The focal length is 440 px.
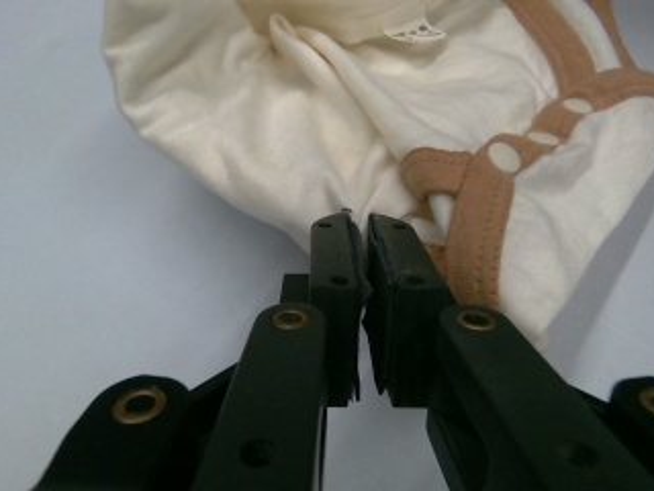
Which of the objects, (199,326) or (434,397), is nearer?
(434,397)

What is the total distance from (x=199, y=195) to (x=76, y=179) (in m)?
0.05

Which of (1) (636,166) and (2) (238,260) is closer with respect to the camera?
(1) (636,166)

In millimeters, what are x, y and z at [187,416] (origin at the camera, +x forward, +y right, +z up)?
(58, -19, -23)

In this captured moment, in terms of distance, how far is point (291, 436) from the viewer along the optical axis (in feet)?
0.17

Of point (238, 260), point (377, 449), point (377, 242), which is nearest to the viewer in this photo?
point (377, 242)

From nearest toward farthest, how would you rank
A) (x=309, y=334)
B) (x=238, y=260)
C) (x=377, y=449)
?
(x=309, y=334) → (x=377, y=449) → (x=238, y=260)

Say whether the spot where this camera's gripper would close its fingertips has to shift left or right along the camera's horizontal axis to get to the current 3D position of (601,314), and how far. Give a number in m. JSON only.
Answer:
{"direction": "right", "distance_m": 0.074}

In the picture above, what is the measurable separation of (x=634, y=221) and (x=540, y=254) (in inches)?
3.07

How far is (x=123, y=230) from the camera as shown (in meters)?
0.16

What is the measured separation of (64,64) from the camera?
20.6 cm

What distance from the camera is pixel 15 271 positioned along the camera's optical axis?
14.8 centimetres

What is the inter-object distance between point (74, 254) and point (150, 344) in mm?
46

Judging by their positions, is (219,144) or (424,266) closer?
(424,266)

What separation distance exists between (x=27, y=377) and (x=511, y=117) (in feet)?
0.54

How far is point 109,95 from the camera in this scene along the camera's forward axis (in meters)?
0.19

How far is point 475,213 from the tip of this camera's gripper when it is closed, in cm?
3.0

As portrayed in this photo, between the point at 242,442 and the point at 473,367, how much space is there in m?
0.03

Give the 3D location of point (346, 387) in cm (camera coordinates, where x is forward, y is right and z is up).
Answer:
(8.0, 0.4, -2.6)

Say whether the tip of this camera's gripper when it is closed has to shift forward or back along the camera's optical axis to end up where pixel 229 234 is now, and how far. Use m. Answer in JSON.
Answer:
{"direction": "forward", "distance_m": 0.041}

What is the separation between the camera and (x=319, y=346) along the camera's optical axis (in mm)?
65

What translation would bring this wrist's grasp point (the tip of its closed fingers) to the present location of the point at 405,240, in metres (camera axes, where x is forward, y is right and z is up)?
(-0.022, 0.006, 0.008)

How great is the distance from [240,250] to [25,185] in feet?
0.30

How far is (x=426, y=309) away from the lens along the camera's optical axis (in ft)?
0.25

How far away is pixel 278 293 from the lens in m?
0.14

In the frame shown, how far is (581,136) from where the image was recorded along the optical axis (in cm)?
12.4

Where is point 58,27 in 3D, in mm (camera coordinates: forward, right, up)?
(223, -137, 111)
